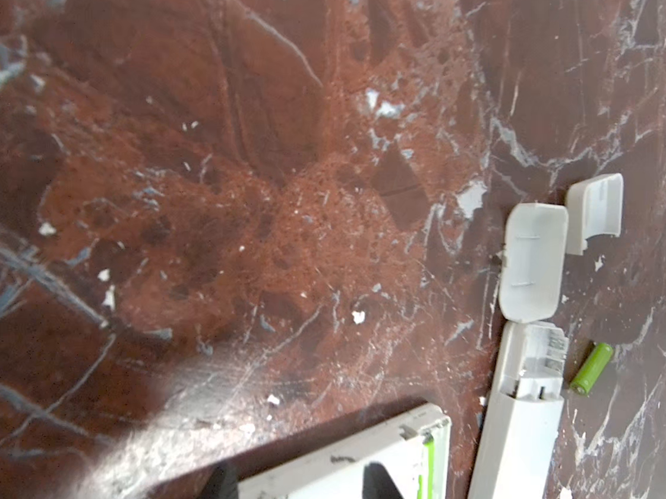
1. Of the point at <340, 418> and the point at <527, 199>, is the latter farther from the camera?
yep
2. distance camera the point at <352, 287>
No need to be exact.
15 cm
3. How far is the point at <290, 48> from the point at <352, 287>? No need to be exact.
8 cm
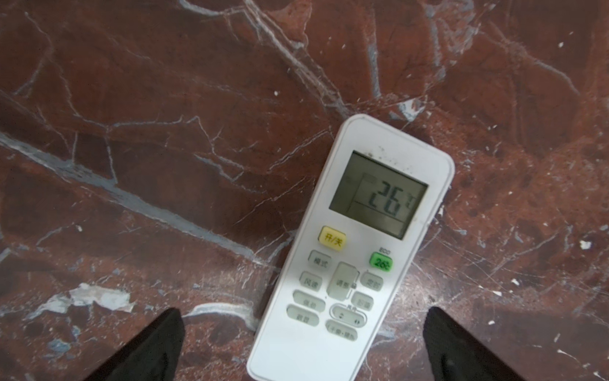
4. Of the point at <585, 337> and the point at <83, 72>, is the latter farther from the camera?
nope
5. distance camera the point at <327, 198>
No need to be exact.
11 cm
6. How far is the point at <83, 72> from the point at <156, 110>? No need to be exact.
4 cm
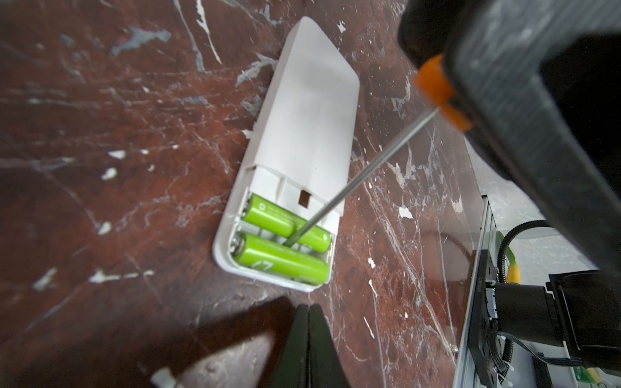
7. Of the point at <366, 17> and the point at <159, 40>, is the latter farther from the camera?
nope
8. distance camera the point at <266, 201>
No need to be exact.
8 cm
9. How far is the point at <397, 362> from the point at <171, 292>? No need to be exact.
15 cm
